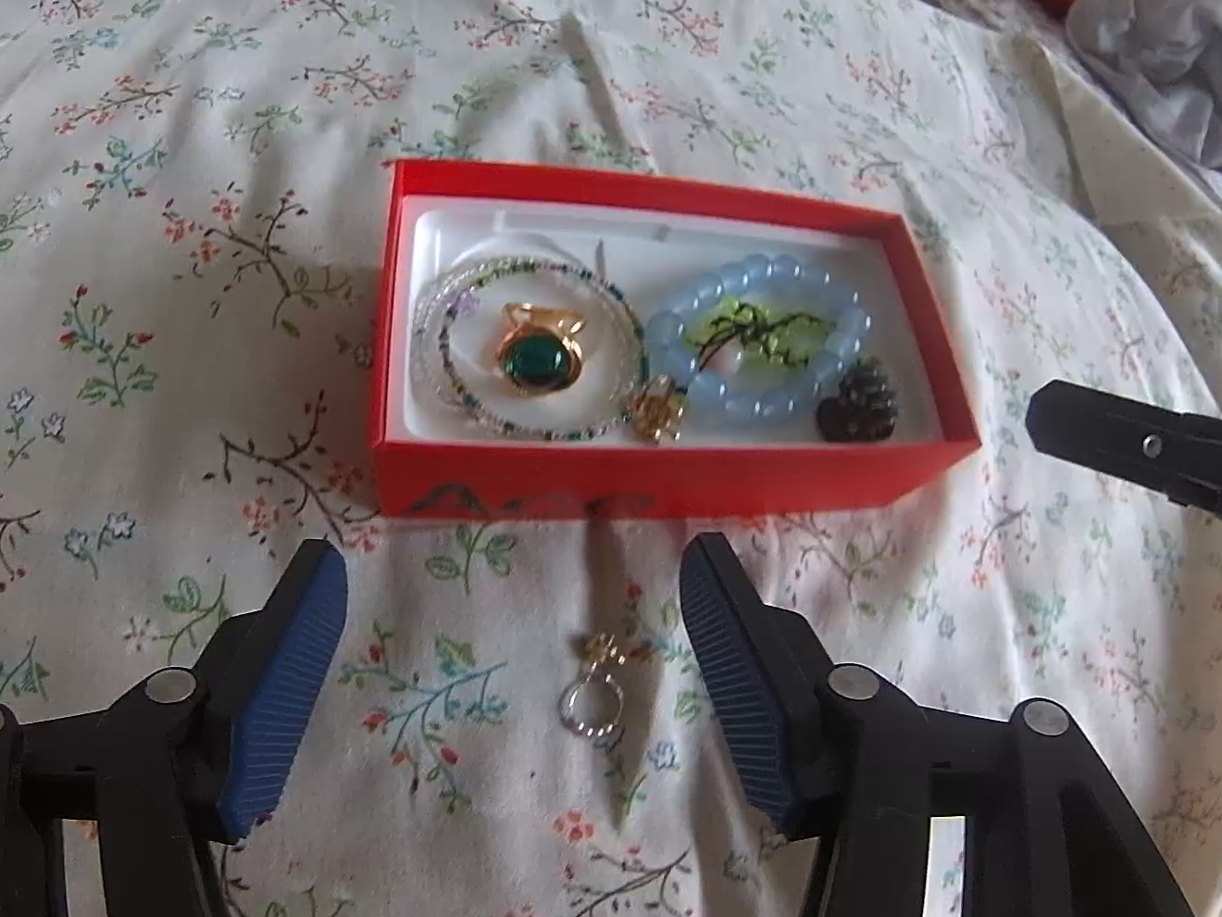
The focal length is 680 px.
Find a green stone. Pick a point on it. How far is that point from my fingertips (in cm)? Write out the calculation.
Where the fingertips would meet: pixel (518, 539), depth ~ 13.1 cm
Green stone: pixel (535, 359), depth ~ 18.0 cm
Forward = object depth - fingertip depth = 18.0 - 13.1 = 4.9 cm
Right of the fingertips ~ 0.5 cm
Down from the fingertips ~ -3.5 cm
Straight-line distance = sqrt(forward**2 + right**2 + down**2) = sqrt(4.9**2 + 0.5**2 + (-3.5)**2) = 6.0 cm
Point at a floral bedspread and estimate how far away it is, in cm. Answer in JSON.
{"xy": [88, 146], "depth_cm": 24.0}
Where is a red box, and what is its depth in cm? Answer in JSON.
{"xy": [515, 481], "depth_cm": 17.4}
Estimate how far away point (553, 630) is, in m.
0.191
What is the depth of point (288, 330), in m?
0.218
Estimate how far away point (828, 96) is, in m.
0.394
